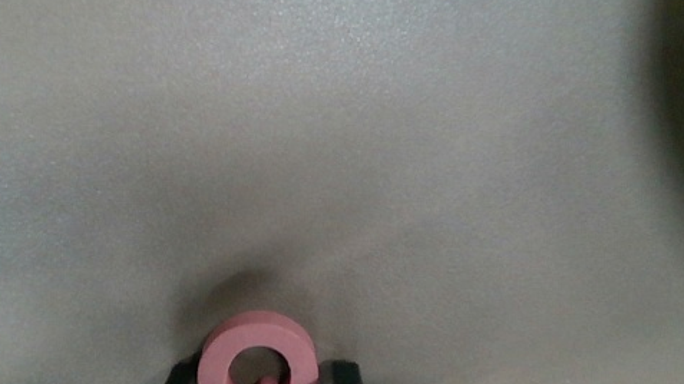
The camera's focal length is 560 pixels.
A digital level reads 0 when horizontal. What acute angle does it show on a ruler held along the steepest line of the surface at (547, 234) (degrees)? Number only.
0
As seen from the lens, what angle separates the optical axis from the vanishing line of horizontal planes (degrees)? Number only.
76
